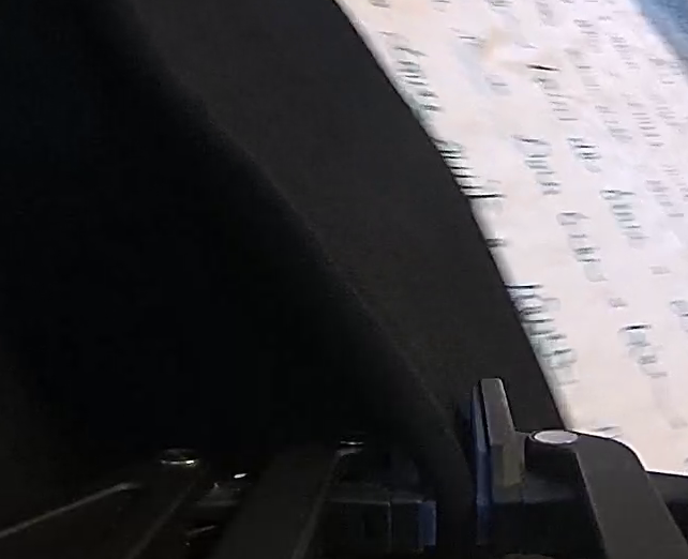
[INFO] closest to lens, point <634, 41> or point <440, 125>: point <440, 125>
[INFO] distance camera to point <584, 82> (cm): 47.1
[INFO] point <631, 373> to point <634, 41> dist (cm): 42.0
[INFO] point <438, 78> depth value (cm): 33.8
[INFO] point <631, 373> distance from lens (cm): 31.0
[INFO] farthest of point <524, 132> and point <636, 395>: point <524, 132>
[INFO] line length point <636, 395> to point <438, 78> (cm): 15.7
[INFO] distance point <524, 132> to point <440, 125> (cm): 6.9
